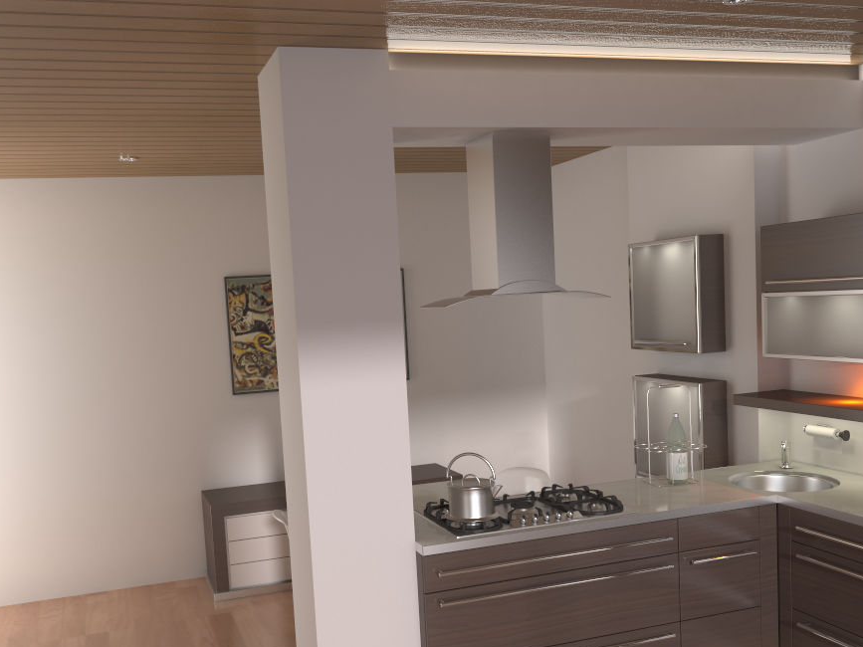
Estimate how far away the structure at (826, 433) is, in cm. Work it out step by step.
Edges: (803, 428), (850, 435)
Real size ≈ 21.8 cm
Apparent size = √((850 - 803)² + (435 - 428)²) = 48 px
Focal length ≈ 880 px
Depth = focal length · real size / apparent size = 880 · 21.8 / 48 = 399.7 cm
